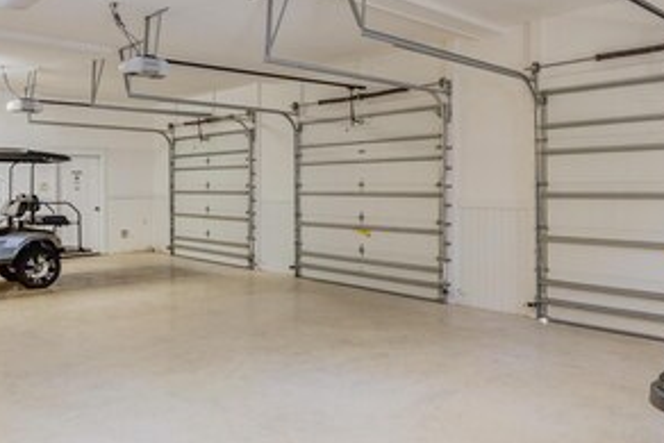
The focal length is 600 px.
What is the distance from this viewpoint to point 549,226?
5810 mm

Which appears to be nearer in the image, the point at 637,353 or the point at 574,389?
the point at 574,389

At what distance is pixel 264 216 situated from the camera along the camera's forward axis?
30.8 ft

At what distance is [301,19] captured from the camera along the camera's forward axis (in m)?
5.60

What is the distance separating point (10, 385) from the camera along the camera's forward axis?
387 centimetres

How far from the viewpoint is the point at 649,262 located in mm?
5218

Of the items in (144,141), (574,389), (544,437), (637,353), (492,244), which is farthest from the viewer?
(144,141)

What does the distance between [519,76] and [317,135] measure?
3273 millimetres

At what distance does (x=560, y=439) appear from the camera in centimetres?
311

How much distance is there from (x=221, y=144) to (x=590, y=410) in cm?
784

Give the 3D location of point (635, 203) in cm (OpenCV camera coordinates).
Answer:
(264, -18, 528)

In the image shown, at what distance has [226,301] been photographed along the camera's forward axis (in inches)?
269

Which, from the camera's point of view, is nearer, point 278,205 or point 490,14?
point 490,14

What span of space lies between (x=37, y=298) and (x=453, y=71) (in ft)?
17.9

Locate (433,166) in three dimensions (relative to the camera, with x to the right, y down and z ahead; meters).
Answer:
(1.17, -0.66, 6.94)

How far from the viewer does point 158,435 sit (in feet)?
10.2

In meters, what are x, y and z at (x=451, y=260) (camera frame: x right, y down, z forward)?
(1.32, 0.41, 6.73)

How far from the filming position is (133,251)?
1165 centimetres

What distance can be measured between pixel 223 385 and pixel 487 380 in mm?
1732

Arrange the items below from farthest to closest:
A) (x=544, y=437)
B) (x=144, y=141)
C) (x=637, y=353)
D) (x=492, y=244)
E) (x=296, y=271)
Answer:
(x=144, y=141) → (x=296, y=271) → (x=492, y=244) → (x=637, y=353) → (x=544, y=437)

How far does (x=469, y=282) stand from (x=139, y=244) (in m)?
7.38

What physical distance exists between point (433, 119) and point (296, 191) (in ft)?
8.34
